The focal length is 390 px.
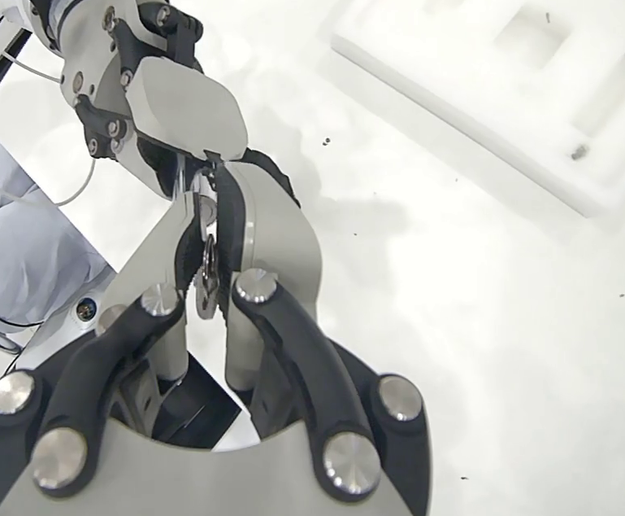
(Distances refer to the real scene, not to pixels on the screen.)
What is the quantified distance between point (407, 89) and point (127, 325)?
398 mm

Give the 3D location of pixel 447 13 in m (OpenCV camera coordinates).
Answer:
(0.140, -0.247, 0.388)

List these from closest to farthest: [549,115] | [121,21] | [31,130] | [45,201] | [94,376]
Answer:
[94,376] → [121,21] → [549,115] → [31,130] → [45,201]

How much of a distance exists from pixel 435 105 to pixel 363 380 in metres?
0.378

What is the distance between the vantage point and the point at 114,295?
0.087 meters

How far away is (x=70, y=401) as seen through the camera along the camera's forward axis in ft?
0.200

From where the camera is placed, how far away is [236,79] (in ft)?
1.458

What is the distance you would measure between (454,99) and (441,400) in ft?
0.985

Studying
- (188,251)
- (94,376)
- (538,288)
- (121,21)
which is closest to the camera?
(94,376)

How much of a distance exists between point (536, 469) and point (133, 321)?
0.474 meters

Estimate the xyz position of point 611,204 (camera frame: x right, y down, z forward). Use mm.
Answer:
(262, -48, 385)

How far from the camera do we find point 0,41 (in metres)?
1.072

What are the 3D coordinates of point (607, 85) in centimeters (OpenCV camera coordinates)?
(27.5, -15.9, 38.4)

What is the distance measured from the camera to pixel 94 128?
170 millimetres

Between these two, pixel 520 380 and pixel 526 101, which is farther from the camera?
pixel 520 380

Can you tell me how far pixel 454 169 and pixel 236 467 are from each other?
0.416m

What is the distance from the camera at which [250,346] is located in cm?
8.8

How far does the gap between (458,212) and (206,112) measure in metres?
0.338

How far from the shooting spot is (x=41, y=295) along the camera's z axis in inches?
24.50

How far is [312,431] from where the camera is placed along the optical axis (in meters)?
0.068

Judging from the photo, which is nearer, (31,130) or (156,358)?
(156,358)

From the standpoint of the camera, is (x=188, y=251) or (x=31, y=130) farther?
(x=31, y=130)

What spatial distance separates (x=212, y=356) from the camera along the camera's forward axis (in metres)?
0.467
